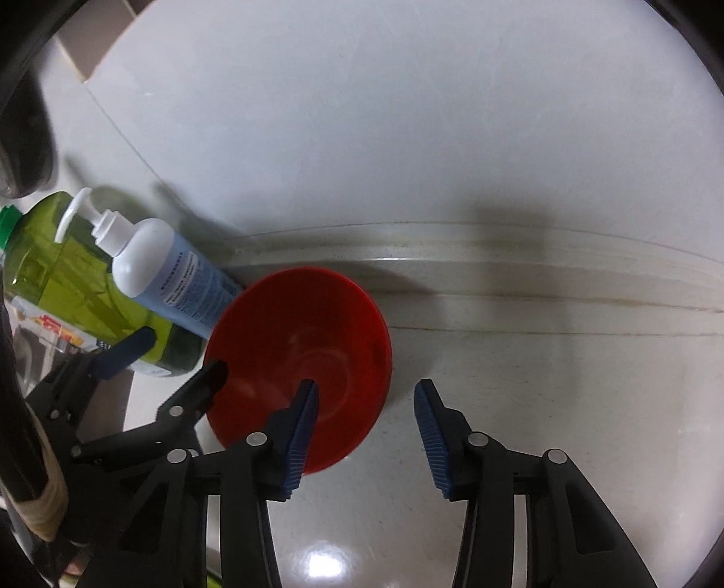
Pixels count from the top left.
- I'm wondering how far the spot at pixel (154, 149) is from the white pump bottle seen at (174, 271). I need it in cm. Tell me briefly.
- Approximately 8.7 cm.
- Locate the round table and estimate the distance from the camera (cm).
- I can't answer that: there isn't a round table in the photo.
- Measure the straight-line distance from the spot at pixel (179, 163) to the spot at pixel (161, 448). I need it in cm. Tell me briefly.
- About 16.6 cm, straight-line.
- Does the spot at pixel (458, 245) sit beyond the 30 cm mark from the camera? Return a boolean.
- False
